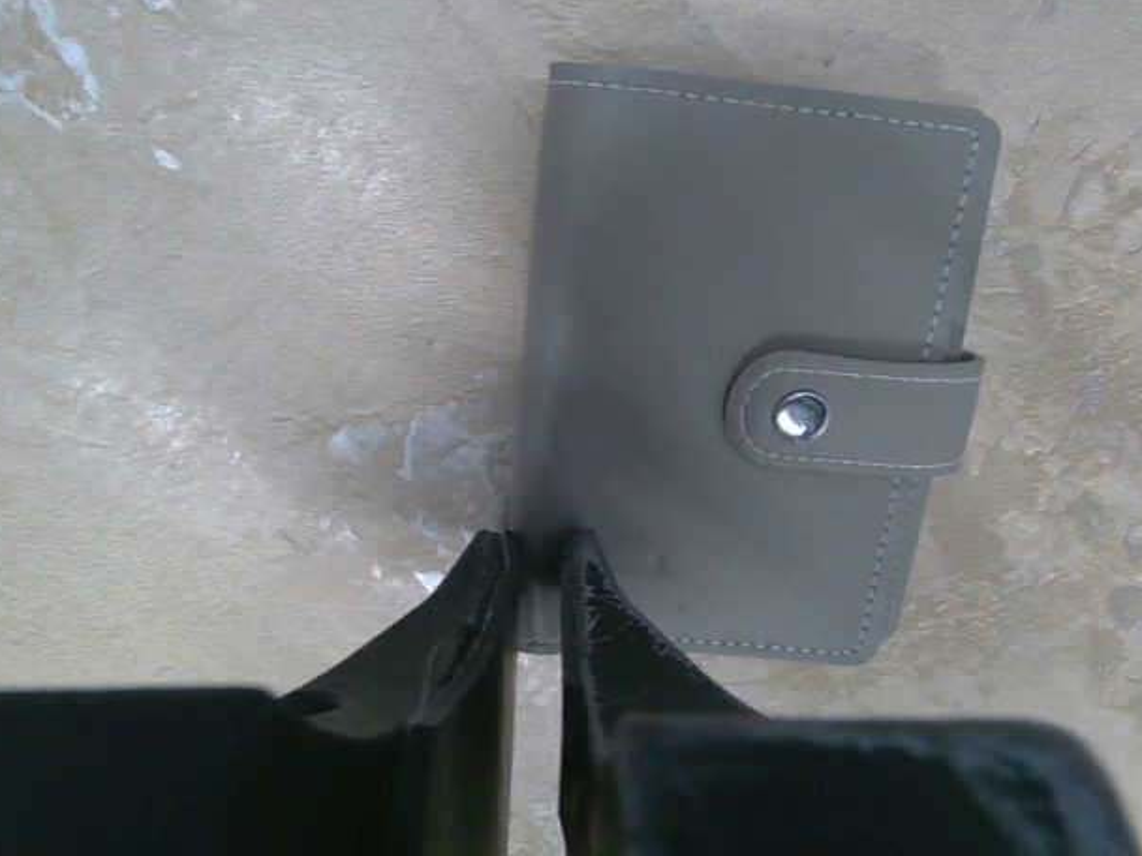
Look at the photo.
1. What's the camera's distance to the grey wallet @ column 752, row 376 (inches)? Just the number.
5.4
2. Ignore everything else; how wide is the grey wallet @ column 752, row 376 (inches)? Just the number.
3.1
